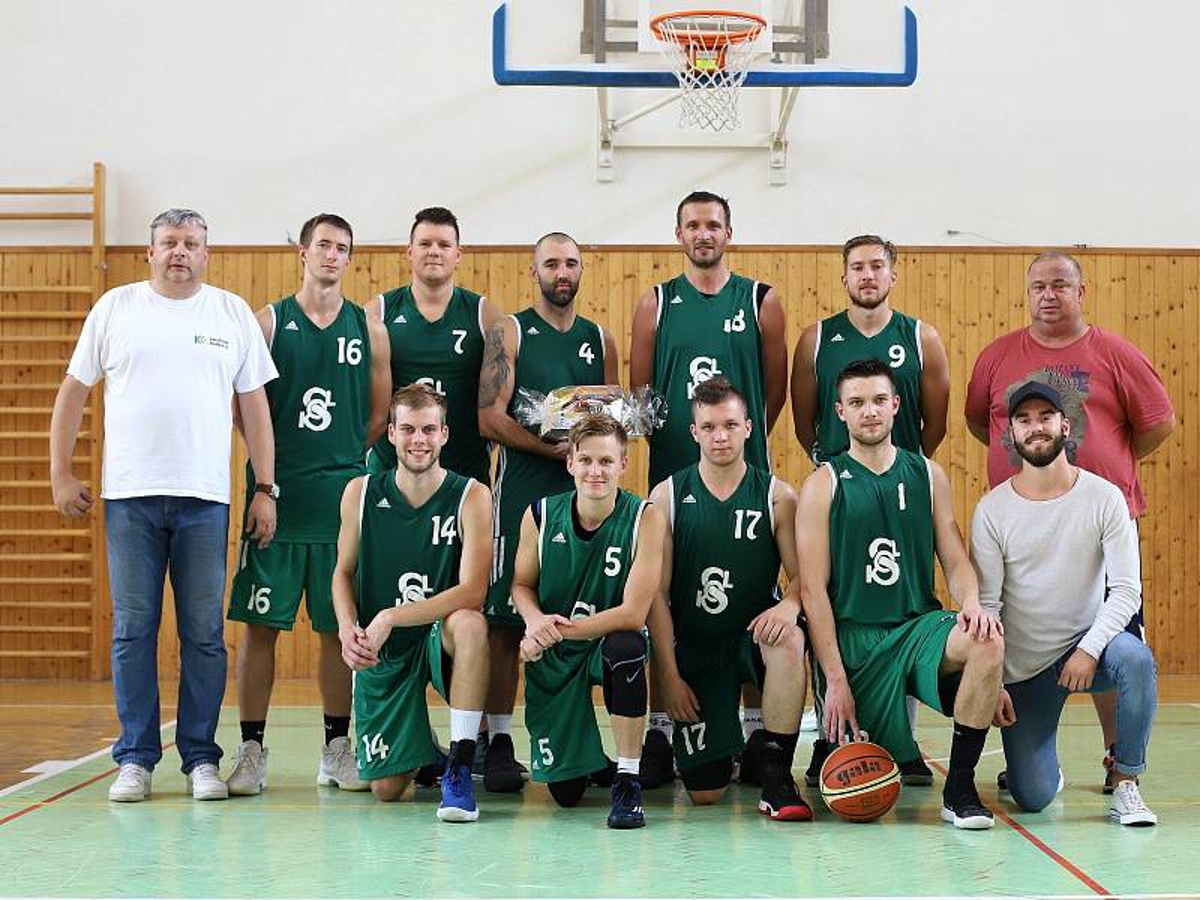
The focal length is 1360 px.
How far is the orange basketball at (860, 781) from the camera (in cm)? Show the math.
Edges: (860, 740), (860, 822)
Real size: about 24.7 cm
Size in the image = 822 - 740 = 82 px
Depth = focal length * real size / size in the image = 1360 * 24.7 / 82 = 409.7 cm
